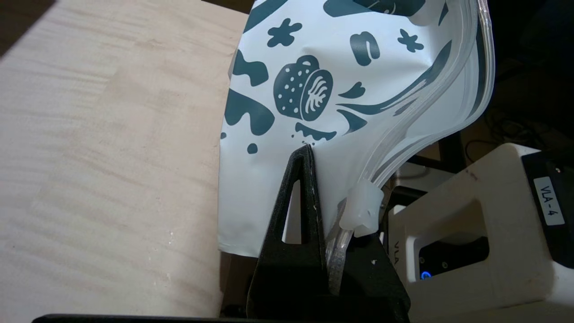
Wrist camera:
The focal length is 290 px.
### how far away is the point at column 220, row 309 from the camera in this shot
Report lengths in centimetres.
18.7 cm

### Depth to the point at column 85, row 47, please. Report lengths in centimetres.
25.4 cm

### Depth estimate for the point at column 170, row 300, please. Report lengths in centimetres.
17.9 cm

### how much deeper in the frame is the point at column 110, row 39 than the point at column 24, row 172
Report lengths in centimetres.
7.2 cm

### What's the camera's distance to the point at column 414, row 253 in centimetres?
39.6 cm

